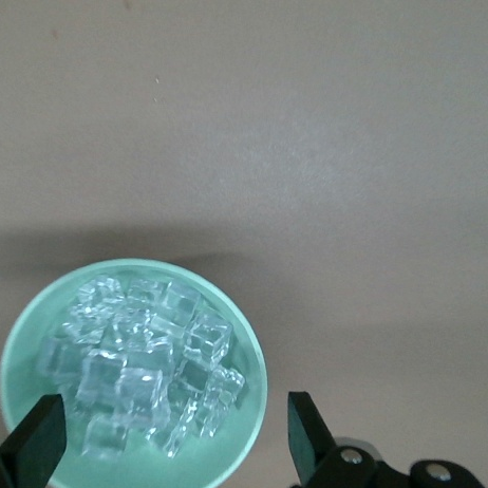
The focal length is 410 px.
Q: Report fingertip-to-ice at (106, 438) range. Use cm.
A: 9.8 cm
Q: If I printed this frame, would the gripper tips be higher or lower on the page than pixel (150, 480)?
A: higher
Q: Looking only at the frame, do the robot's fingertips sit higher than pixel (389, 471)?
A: yes
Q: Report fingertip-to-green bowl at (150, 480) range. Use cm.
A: 9.6 cm
